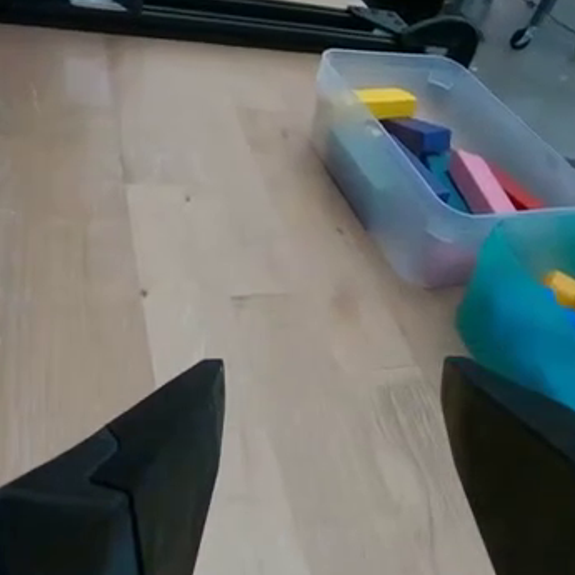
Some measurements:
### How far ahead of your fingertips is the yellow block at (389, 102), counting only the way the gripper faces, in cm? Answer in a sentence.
The axial distance from the jaws to the yellow block at (389, 102) is 33.3 cm.

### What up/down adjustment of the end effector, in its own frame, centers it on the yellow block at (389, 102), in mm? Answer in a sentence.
The up/down offset of the yellow block at (389, 102) from the tool axis, in the end effector's frame, is 43 mm up.

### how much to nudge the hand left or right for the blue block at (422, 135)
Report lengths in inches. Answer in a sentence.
In the left-right direction, the blue block at (422, 135) is displaced from the claw by 3.5 in right.

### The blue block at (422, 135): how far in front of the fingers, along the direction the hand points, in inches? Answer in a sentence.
Looking down the gripper's axis, the fingertips are behind the blue block at (422, 135) by 11.7 in.

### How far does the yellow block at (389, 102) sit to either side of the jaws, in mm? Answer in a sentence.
For the fingers to line up with the yellow block at (389, 102), the hand should shift 70 mm right.

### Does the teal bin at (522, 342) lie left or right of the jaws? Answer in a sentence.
With respect to the fingers, the teal bin at (522, 342) is located on the right.

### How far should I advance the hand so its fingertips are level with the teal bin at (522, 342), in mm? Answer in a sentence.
The gripper's remaining advance to be level with the teal bin at (522, 342) is 150 mm.

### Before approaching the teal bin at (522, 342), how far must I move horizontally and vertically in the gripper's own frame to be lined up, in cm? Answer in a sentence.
Aligning the claw with the teal bin at (522, 342) in the gripper frame takes 11.1 cm right and 6.6 cm down.

